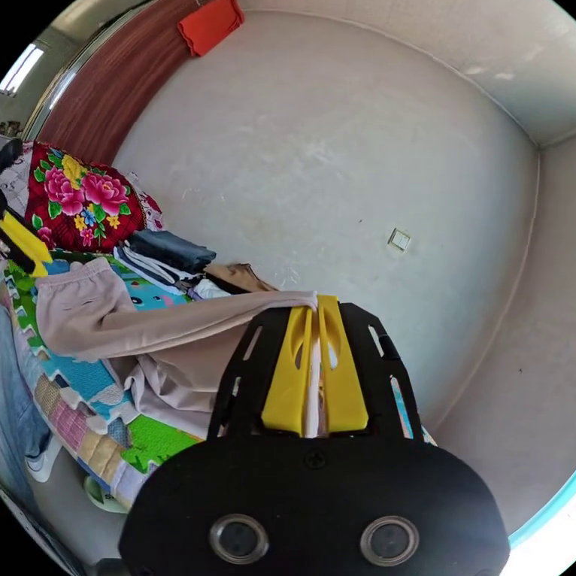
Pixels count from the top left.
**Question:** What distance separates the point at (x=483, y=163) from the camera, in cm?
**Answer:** 104.4 cm

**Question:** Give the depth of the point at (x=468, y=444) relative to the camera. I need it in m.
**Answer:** 0.966 m

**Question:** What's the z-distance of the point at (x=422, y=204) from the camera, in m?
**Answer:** 1.171 m

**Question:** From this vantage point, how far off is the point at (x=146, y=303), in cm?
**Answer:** 69.4 cm

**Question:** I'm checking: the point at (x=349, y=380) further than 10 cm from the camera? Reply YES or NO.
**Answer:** NO

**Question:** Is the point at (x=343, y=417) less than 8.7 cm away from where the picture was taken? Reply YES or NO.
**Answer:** YES

